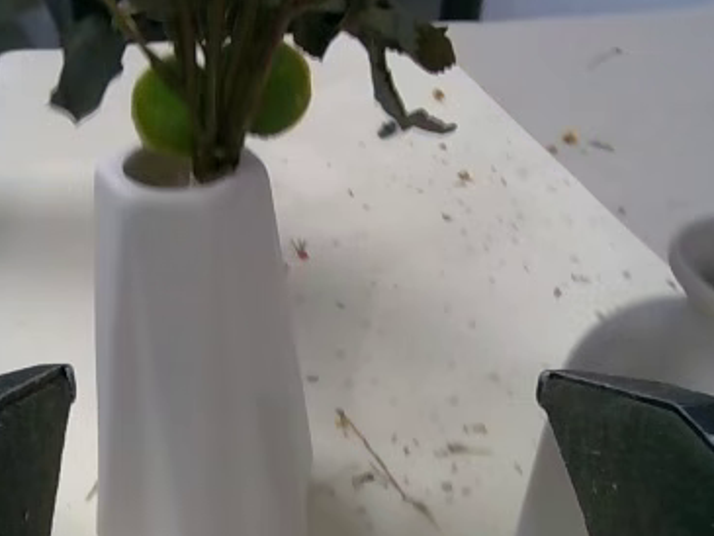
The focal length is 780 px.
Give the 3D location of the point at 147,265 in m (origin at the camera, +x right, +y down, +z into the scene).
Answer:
(-0.049, -0.001, 0.177)

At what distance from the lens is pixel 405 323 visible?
1.220 ft

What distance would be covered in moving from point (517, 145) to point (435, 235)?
0.14 meters

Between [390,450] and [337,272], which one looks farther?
[337,272]

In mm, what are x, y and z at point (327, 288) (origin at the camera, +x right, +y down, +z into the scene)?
(-15, 10, 391)

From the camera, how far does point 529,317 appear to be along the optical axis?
0.38m

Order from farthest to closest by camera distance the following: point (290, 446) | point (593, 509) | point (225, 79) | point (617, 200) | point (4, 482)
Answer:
point (617, 200) → point (290, 446) → point (225, 79) → point (593, 509) → point (4, 482)

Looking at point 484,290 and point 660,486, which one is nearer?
point 660,486

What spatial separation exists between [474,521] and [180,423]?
130 millimetres

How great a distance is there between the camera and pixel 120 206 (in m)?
0.17

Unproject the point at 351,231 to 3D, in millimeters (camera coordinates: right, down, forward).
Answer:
(-4, -20, 439)

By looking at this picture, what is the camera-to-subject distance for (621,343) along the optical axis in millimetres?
199

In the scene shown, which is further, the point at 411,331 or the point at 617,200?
the point at 617,200

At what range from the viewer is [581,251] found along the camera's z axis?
1.432 feet

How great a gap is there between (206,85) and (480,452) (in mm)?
190

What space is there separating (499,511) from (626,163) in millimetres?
314

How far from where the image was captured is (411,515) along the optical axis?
0.909ft

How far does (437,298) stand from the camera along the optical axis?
0.39m

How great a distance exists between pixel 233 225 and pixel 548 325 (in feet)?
0.77

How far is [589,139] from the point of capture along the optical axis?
1.829ft

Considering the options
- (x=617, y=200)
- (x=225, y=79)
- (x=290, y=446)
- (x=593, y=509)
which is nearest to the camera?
(x=593, y=509)

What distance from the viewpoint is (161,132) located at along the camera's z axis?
7.54 inches

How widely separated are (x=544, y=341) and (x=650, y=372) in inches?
7.17
